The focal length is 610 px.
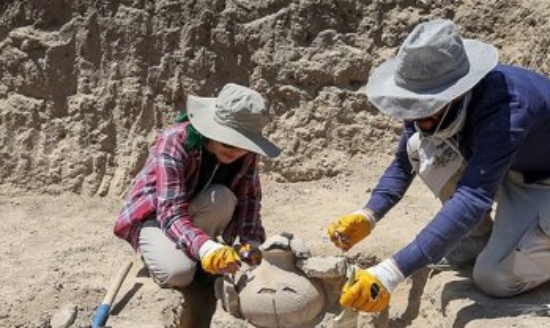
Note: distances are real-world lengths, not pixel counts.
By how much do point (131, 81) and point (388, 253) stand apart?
108 inches

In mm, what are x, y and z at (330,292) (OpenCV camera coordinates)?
(286, 673, 3167)

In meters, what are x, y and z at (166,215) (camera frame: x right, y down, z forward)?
(-0.59, 0.28, 3.24)

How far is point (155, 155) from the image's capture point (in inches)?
133

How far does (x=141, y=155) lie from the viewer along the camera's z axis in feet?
17.2

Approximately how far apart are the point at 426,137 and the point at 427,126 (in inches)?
12.0

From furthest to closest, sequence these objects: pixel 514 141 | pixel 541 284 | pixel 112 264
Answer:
pixel 112 264, pixel 541 284, pixel 514 141

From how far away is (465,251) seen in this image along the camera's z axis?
12.1ft

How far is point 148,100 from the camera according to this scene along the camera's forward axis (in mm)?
5317

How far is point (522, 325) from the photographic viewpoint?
2.85 meters

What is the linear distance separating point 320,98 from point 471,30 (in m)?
1.37

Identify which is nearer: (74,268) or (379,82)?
(379,82)

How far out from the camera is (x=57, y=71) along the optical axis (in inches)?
210

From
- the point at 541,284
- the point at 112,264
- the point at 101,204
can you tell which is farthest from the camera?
the point at 101,204

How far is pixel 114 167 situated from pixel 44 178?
0.62 meters

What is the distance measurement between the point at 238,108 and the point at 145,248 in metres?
1.05

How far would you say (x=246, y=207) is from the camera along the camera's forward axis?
3.71 metres

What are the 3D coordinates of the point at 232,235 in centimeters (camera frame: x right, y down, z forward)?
(-27, 45, 374)

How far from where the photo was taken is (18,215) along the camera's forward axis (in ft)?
16.1

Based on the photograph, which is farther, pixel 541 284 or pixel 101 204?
pixel 101 204

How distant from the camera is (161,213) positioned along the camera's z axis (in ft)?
10.7

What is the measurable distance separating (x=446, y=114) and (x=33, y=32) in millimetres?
3888

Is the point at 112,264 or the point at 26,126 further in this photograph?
the point at 26,126
